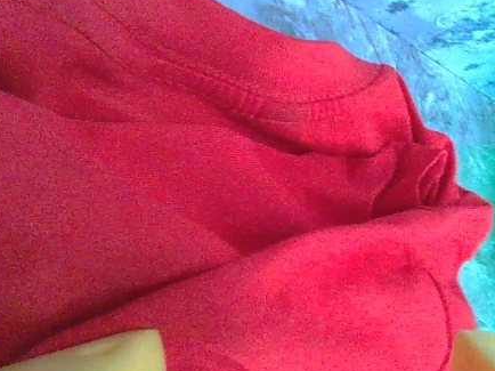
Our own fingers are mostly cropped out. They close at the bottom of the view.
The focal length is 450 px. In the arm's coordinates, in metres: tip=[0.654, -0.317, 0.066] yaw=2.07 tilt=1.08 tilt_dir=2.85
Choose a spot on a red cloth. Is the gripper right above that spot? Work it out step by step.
Red cloth: pixel (153, 160)
Spot straight below the gripper: (263, 350)
Gap right in the picture ≈ -0.023 m
Gap up in the picture ≈ 0.041 m
Picture right, in the arm's axes = (cos(yaw), sin(yaw)) = (cos(2.07), sin(2.07)) = (-0.479, 0.878)
Picture up, in the arm's axes = (-sin(yaw), cos(yaw)) = (-0.878, -0.479)
Move = gap right · picture right + gap up · picture up = -0.023 · (-0.479, 0.878) + 0.041 · (-0.878, -0.479) = (-0.025, -0.040) m
New position = tip + move = (0.654, -0.317) + (-0.025, -0.040) = (0.629, -0.357) m
Length of the move = √((-0.025)² + (-0.040)²) = 0.047 m
Lined up (within 0.02 m)? 0.047 ≥ 0.02, so no
